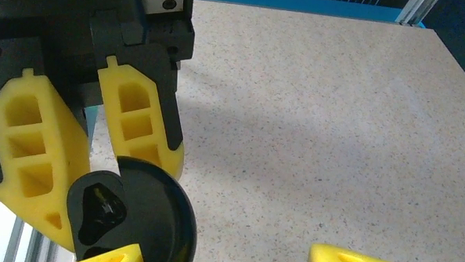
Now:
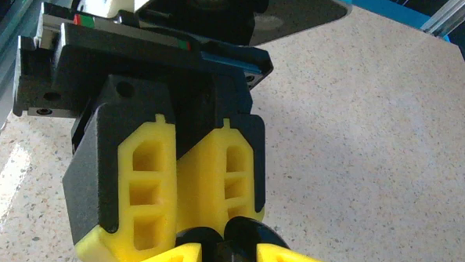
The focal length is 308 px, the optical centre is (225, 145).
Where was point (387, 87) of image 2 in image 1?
[381, 82]
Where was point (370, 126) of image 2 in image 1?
[375, 120]
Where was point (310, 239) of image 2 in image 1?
[351, 228]
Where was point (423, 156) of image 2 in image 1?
[428, 135]
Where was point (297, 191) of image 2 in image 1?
[329, 190]
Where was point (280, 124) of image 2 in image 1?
[300, 136]
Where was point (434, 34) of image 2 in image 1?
[409, 23]
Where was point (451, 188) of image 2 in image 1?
[458, 158]
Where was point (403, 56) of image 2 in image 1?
[388, 51]
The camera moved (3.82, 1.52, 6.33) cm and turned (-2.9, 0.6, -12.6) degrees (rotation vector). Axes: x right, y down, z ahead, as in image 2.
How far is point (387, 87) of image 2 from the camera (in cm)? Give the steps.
Same point in image 1: (381, 82)
Lens distortion: small
Without the rotation = (381, 82) rotated by (2.9, -0.6, 12.6) degrees = (390, 102)
Shift in y = 102 - 87 = 15 px
Pixels from centre = 102 - 145 = -43 px
Depth = (focal length * move down - pixels from centre * move ahead) / shift = (308 * 1.52 - (-43) * 6.33) / 15 = (468.16 - (-272.19)) / 15 = 740.35 / 15 = 49.4 cm
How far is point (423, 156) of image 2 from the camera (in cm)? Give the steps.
Same point in image 1: (428, 135)
Lens distortion: small
Without the rotation = (428, 135) rotated by (2.9, -0.6, 12.6) degrees = (422, 164)
Shift in y = 164 - 156 = 8 px, too small to triangulate
Estimated depth ~ 44.7 cm
